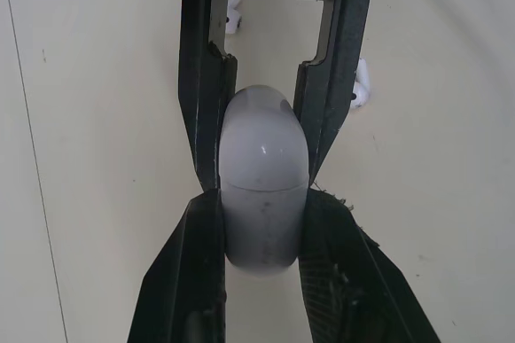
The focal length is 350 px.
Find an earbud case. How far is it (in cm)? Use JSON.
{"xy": [263, 146], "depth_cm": 7.6}
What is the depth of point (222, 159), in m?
0.082
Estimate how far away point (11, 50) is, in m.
0.288
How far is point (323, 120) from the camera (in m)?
0.102
